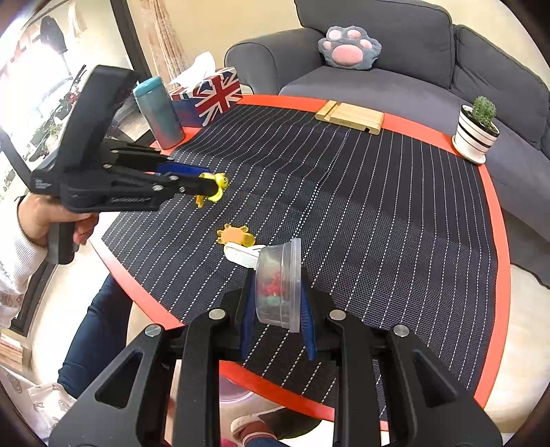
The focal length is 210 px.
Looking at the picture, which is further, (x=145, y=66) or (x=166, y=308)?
(x=145, y=66)

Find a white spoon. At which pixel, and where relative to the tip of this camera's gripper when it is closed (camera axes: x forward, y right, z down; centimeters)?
[241, 254], offset (8.6, -3.6, -0.4)

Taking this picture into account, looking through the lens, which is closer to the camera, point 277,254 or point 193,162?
point 277,254

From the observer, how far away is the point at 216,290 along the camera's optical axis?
21.0cm

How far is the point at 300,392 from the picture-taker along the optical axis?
0.467ft

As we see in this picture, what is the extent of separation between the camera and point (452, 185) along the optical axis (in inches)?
9.59

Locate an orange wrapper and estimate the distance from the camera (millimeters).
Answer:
[235,235], 232 millimeters

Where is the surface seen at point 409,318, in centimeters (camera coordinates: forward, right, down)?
(16.3, 13.3, 9.4)

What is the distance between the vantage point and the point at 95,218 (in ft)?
0.476

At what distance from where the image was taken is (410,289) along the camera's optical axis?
17.9cm

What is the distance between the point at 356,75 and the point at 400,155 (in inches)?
23.57

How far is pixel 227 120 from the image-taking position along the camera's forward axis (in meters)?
0.422

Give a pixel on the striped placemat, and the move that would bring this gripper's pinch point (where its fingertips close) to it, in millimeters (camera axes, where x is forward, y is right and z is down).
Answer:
(361, 206), offset (114, 105, -56)

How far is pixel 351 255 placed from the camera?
214 millimetres

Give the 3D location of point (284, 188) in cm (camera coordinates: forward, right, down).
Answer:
(27.4, 1.2, -4.5)

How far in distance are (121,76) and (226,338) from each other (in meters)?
0.177

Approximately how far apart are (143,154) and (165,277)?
0.475 ft

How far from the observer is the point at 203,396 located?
4.1 cm

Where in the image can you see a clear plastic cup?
(280, 285)

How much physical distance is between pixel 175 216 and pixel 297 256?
0.754ft
